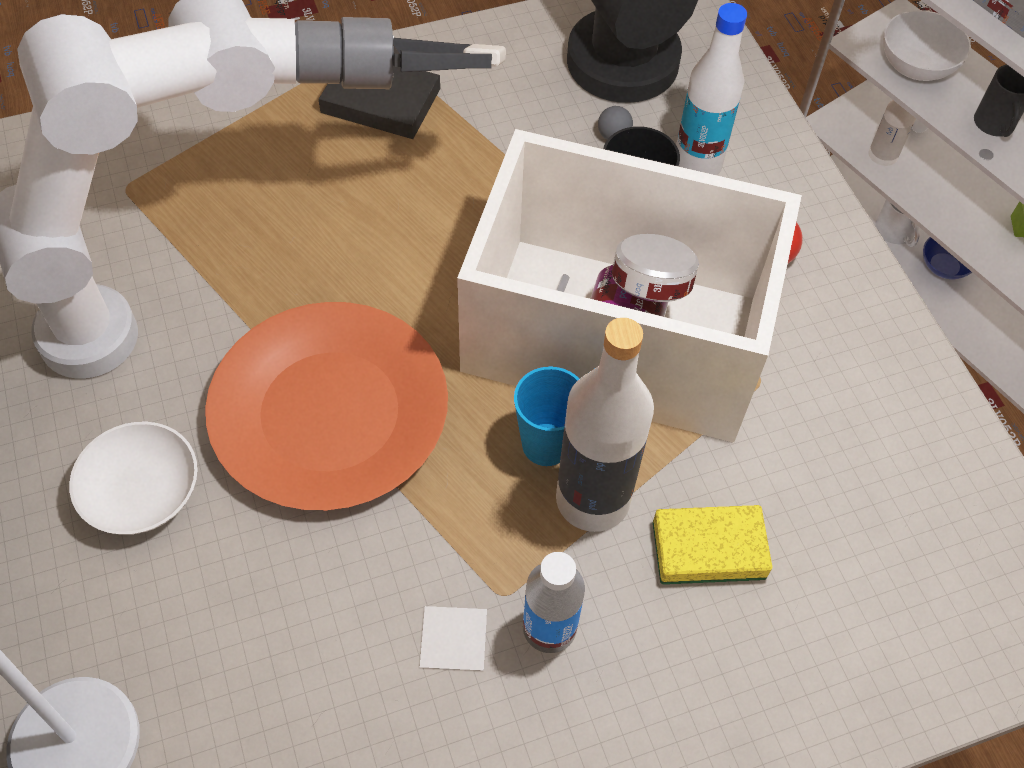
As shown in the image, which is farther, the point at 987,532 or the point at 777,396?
the point at 777,396

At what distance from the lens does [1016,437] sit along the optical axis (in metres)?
2.28

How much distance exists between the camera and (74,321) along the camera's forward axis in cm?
119.4

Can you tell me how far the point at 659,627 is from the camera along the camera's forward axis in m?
1.12

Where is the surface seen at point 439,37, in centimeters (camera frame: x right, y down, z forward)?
(-9.5, -45.2, 152.7)

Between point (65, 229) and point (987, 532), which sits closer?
point (65, 229)

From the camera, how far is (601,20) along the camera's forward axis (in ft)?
4.66

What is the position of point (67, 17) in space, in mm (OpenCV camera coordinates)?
(-376, -310, 990)

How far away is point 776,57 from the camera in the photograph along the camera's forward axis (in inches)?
110.29

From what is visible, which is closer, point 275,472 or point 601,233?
point 275,472

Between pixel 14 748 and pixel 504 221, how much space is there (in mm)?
676

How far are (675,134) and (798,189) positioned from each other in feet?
0.54

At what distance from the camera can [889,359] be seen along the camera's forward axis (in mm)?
1284

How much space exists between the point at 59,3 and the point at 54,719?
2313 mm

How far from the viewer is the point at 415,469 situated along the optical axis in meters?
1.17

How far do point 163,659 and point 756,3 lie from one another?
235.7cm

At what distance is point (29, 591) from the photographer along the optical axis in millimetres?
1125
